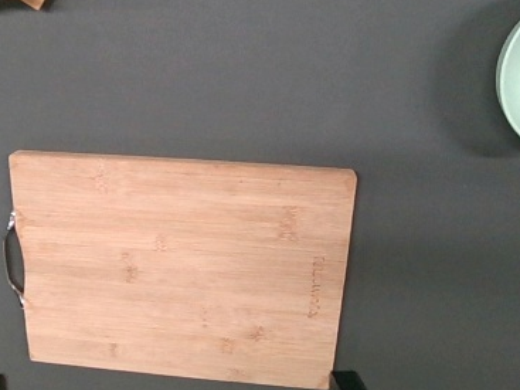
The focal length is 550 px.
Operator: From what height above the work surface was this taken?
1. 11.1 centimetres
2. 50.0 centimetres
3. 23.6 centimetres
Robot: 2
